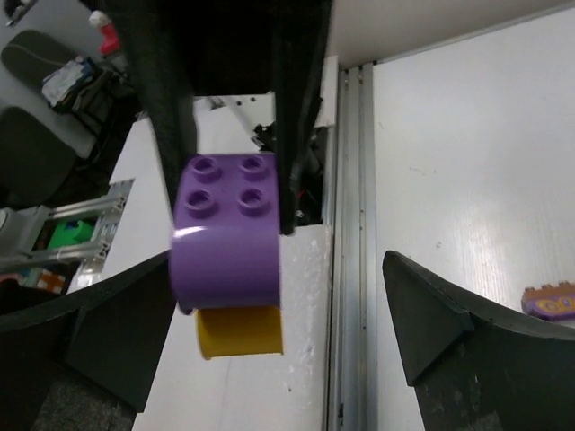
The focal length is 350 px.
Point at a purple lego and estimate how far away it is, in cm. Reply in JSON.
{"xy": [229, 242], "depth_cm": 10.4}
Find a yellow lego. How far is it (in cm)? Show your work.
Pixel: (241, 330)
Edge pixels: (196, 335), (282, 329)
Span in pixels = sqrt((282 - 196)**2 + (335 - 329)**2) = 86 px
Real span ~ 3.1 cm
Depth = focal length * real span / span in pixels = 350 * 3.1 / 86 = 12.6 cm
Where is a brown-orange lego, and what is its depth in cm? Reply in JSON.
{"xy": [550, 300], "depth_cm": 35.8}
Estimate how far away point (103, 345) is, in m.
0.09
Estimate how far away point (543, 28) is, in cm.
56.0
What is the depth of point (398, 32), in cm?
68.2
